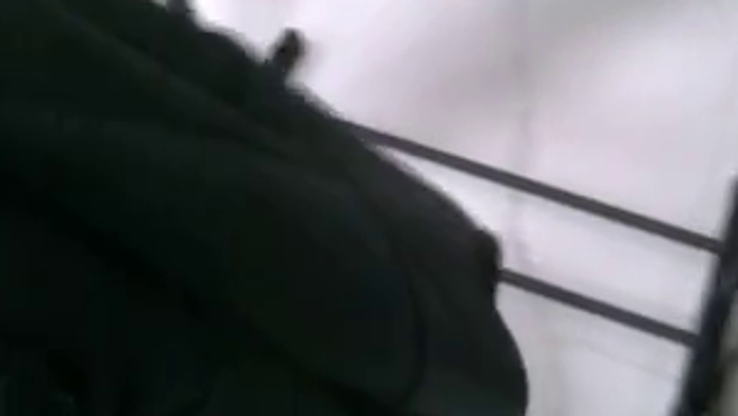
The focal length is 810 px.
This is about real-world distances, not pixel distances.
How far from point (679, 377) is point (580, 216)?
0.810 feet

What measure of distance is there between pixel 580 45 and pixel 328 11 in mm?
397

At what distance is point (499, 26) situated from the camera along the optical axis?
122.7cm

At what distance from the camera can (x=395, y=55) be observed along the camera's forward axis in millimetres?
1218

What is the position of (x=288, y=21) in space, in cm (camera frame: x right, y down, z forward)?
(-12.7, -29.6, 125.7)

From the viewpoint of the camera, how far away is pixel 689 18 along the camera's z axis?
1206 mm

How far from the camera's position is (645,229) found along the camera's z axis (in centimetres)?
107.1

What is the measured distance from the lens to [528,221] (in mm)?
1091

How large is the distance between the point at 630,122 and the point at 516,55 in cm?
19.9

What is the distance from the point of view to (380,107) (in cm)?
118.3

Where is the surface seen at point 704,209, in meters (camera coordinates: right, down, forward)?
(0.462, 0.001, 1.077)

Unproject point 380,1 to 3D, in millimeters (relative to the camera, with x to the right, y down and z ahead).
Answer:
(18, -330, 1260)

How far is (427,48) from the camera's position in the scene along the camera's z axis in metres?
1.22

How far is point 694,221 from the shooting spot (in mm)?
1069

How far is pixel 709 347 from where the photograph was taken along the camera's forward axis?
0.97m
